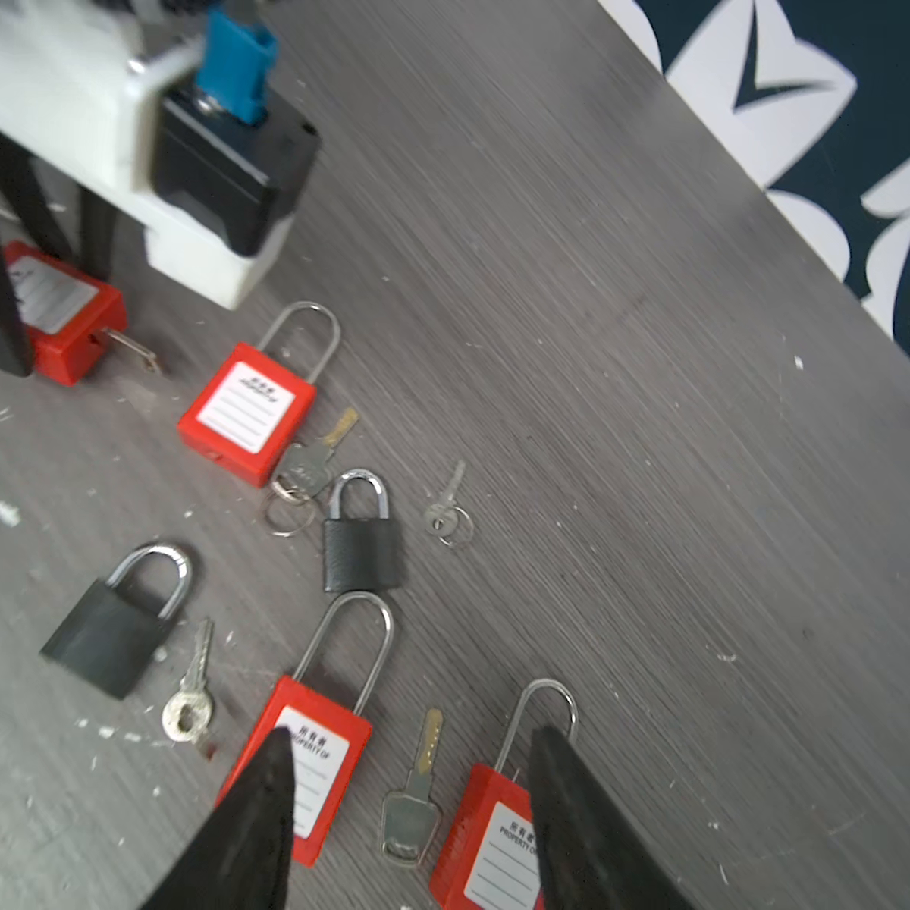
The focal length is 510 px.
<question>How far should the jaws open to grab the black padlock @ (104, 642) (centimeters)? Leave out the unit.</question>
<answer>3.2</answer>
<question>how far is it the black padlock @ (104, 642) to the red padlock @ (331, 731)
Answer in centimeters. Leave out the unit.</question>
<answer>8.6</answer>
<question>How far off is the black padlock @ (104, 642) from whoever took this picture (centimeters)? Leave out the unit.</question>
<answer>18.1</answer>
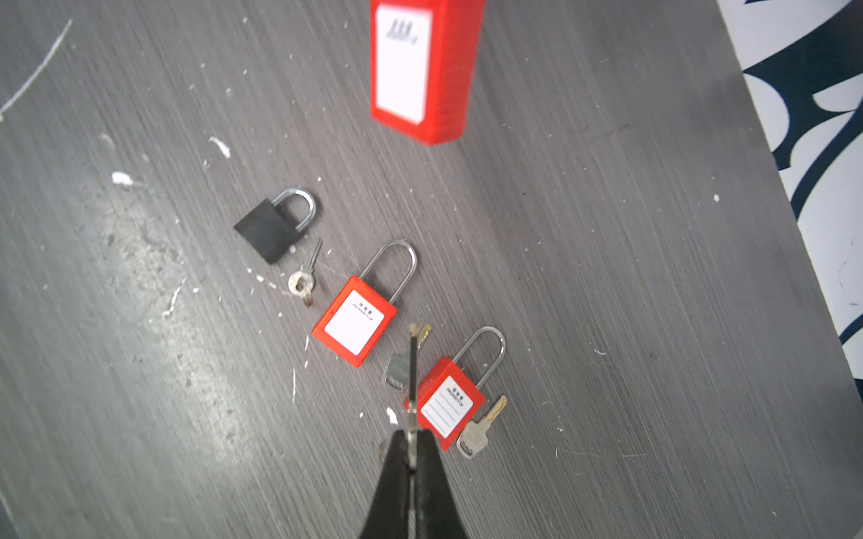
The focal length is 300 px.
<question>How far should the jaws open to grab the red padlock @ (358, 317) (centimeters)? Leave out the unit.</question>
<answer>3.8</answer>
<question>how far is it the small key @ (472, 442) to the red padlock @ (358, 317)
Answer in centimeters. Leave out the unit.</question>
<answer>13.0</answer>
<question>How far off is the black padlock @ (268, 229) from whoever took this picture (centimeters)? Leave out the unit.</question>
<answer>19.9</answer>
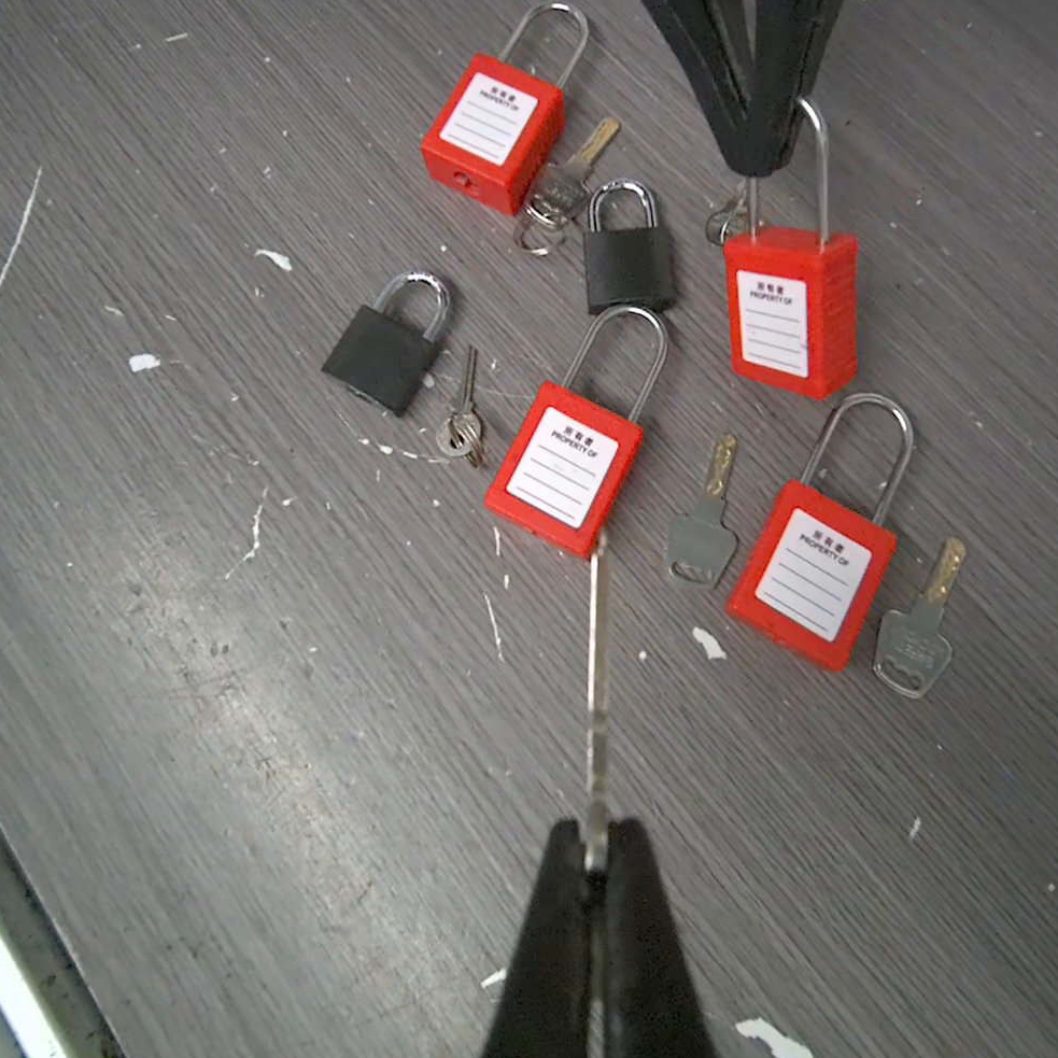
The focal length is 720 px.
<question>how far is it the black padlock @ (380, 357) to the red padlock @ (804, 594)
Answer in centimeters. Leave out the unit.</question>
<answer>16.3</answer>
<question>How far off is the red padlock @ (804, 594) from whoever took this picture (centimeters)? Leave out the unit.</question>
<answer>22.7</answer>
